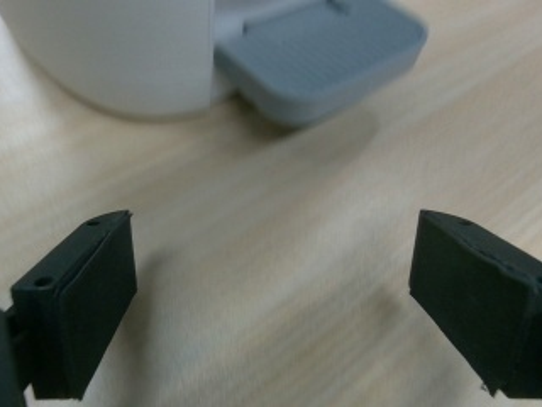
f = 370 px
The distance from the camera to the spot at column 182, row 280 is 0.108 m.
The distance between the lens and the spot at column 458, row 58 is 0.183 m.
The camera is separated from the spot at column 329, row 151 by 0.142 m.
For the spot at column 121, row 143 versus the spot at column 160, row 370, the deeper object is the spot at column 121, row 143.
